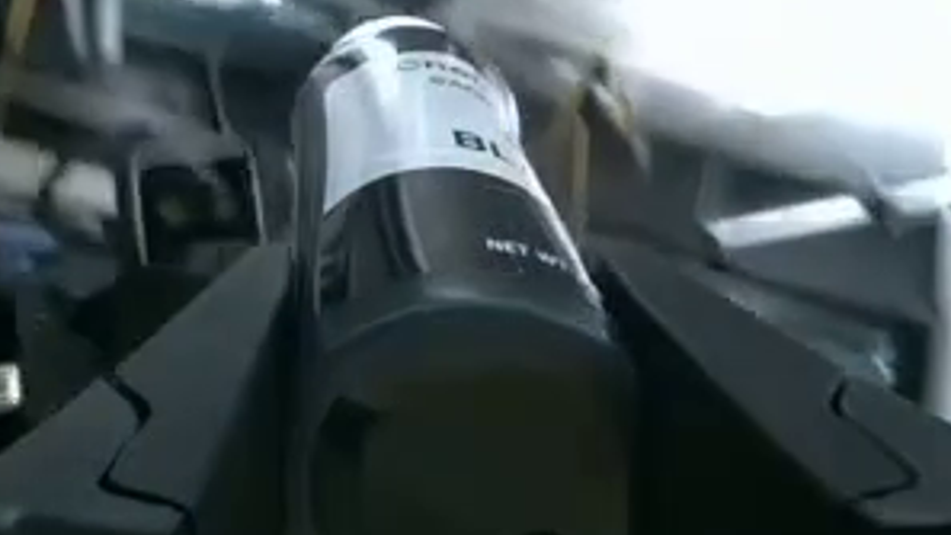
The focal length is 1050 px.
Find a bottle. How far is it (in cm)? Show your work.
Location: (437, 293)
Edge pixels: (305, 323), (610, 328)
Size in pixels = √((610 - 305)² + (328 - 323)²) = 305 px
Real size ≈ 2.5 cm
Depth = focal length · real size / size in pixels = 1050 · 2.5 / 305 = 8.6 cm
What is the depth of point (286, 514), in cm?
9.0
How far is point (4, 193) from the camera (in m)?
3.65
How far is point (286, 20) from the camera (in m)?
4.23
